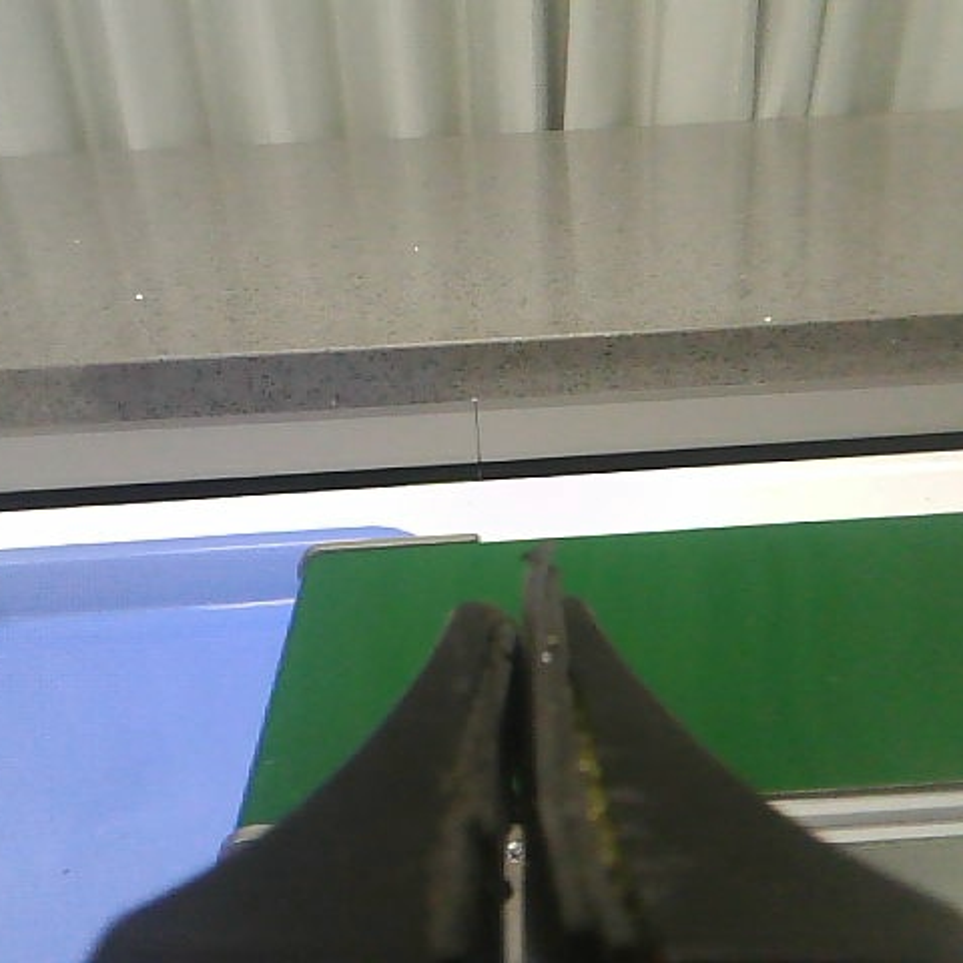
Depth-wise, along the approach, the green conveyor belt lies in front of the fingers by 0.213 meters.
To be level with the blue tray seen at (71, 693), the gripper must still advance 0.291 meters.
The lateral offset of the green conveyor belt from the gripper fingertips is 0.153 meters to the right.
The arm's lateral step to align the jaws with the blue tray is 0.199 meters to the left.
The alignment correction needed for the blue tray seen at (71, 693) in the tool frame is 0.199 meters to the left and 0.195 meters down.
